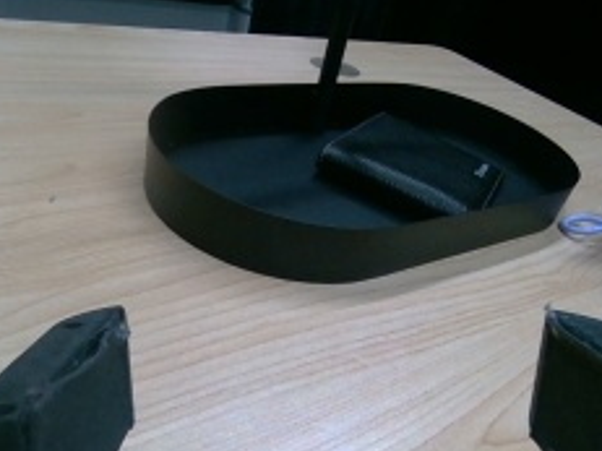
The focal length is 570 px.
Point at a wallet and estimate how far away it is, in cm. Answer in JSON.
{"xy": [392, 160], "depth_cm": 33.0}
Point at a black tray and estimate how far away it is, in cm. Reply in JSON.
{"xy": [220, 160], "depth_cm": 32.3}
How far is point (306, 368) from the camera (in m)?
0.214
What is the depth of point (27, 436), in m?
0.066
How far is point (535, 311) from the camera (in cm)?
28.0
